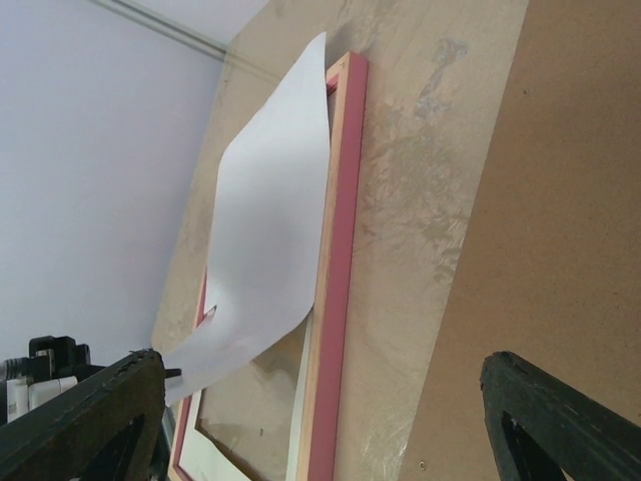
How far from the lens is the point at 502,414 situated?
0.09 meters

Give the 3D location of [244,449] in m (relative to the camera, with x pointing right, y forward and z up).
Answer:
(-0.075, 0.384, -0.208)

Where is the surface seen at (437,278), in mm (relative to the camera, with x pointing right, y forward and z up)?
(68, 228, -23)

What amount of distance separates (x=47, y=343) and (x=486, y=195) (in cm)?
32.4

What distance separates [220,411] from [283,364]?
155mm

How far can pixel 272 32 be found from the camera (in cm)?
61.4

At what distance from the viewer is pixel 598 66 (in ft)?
0.58

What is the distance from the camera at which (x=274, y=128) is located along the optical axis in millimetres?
453

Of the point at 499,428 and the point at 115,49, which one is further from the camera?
the point at 115,49

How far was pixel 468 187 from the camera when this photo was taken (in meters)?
0.22

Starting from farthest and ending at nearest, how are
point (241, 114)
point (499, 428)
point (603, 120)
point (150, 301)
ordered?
point (150, 301)
point (241, 114)
point (603, 120)
point (499, 428)

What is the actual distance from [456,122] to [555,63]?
0.06 meters

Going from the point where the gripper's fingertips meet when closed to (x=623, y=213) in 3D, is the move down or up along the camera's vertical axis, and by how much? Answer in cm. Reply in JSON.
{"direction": "up", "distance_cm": 4.3}

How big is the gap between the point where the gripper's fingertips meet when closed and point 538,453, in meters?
0.05

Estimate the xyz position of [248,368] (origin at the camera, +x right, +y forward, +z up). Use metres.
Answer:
(-0.077, 0.417, -0.138)

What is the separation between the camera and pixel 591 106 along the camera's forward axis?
174 mm

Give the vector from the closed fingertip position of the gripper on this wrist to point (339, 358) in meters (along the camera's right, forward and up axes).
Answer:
(0.013, 0.188, -0.053)

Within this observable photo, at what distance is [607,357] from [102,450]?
0.17m

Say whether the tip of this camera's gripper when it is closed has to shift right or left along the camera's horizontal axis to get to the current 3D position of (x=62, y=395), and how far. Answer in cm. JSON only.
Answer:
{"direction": "left", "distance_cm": 4.8}

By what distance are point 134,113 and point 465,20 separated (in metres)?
0.80

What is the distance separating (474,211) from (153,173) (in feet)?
2.73

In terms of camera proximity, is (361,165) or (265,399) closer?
(361,165)

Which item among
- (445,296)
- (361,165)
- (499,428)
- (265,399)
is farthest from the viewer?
(265,399)

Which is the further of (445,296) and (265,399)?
(265,399)

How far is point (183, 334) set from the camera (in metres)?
0.66

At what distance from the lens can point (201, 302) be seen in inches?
22.68

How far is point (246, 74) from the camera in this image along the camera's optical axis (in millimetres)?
693
